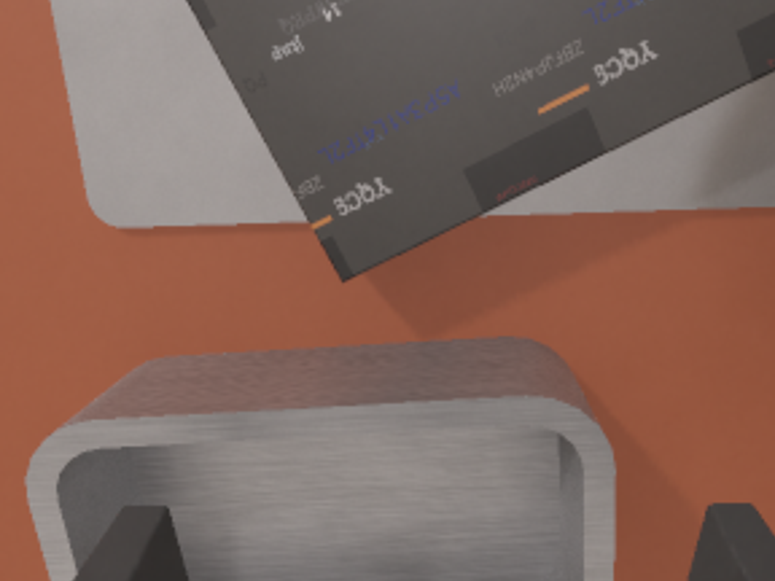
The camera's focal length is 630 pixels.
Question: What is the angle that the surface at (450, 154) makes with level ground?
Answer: 0°

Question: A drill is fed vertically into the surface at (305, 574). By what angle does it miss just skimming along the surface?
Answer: 90°

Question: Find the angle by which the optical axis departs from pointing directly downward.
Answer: 16°

